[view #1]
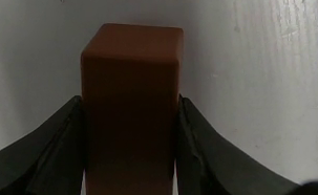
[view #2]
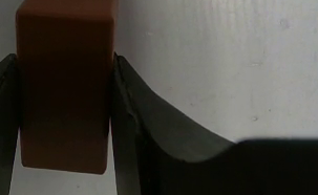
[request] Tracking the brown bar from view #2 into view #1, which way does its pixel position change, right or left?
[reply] right
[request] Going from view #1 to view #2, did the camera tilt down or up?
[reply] down
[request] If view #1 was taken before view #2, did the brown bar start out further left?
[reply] no
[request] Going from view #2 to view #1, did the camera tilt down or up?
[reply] up
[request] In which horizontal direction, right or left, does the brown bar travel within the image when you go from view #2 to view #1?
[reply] right
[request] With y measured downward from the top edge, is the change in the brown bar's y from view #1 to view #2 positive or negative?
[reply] negative
